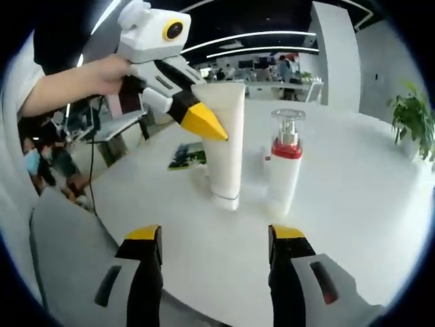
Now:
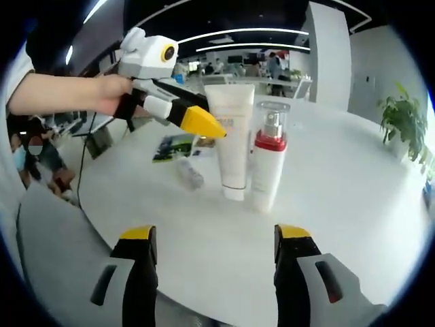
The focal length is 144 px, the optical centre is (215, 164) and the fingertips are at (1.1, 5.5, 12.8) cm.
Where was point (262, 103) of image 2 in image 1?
[278, 111]
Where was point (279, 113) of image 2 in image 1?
[295, 121]
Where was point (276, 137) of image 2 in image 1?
[293, 145]
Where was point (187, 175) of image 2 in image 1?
[204, 183]
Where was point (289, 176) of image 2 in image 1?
[305, 182]
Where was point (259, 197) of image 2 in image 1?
[275, 203]
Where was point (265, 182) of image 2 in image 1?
[282, 189]
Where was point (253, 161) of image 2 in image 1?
[270, 168]
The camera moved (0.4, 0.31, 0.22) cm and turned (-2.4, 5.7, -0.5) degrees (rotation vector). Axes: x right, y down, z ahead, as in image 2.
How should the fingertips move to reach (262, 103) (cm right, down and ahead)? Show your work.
In image 1: (278, 111)
Lens distortion: too large to triangulate
Estimated depth ≈ 14.9 cm
Right of the camera ≈ 5.5 cm
Down from the camera ≈ -7.0 cm
Offset = (right, down, depth) - fingertips = (5.5, -7.0, 14.9) - (1.1, 5.5, 12.8) = (4.4, -12.5, 2.1) cm
Between the fingers? no
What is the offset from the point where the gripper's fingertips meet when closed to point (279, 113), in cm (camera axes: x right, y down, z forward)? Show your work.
In image 1: (295, 121)
Lens distortion: too large to triangulate
Estimated depth ≈ 13.4 cm
Right of the camera ≈ 6.8 cm
Down from the camera ≈ -5.3 cm
Offset = (right, down, depth) - fingertips = (6.8, -5.3, 13.4) - (1.1, 5.5, 12.8) = (5.7, -10.8, 0.6) cm
Between the fingers? no
